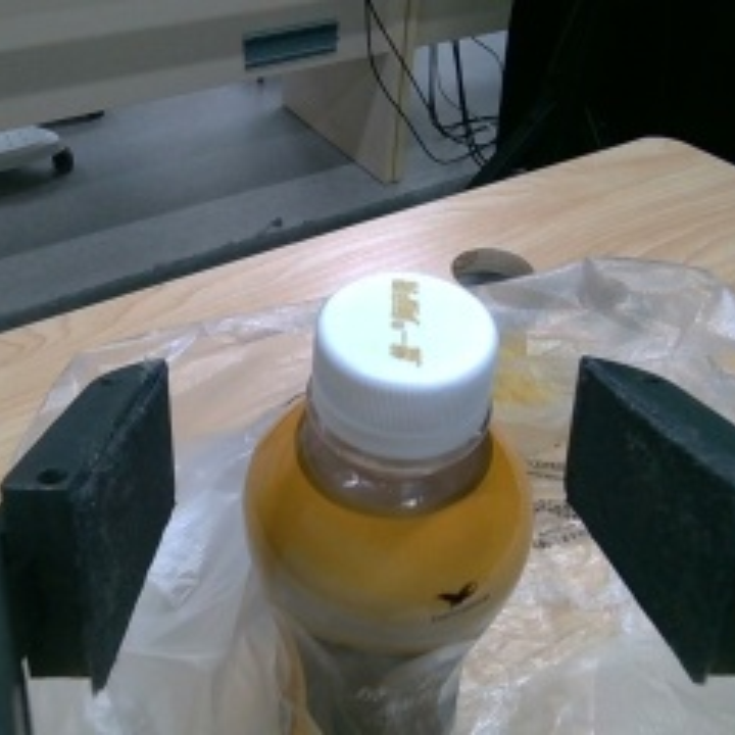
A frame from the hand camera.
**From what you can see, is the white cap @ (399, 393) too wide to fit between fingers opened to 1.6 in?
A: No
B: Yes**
A

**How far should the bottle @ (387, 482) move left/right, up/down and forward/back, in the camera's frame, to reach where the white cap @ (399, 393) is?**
Right by 0.0 in, up by 0.6 in and back by 0.5 in.

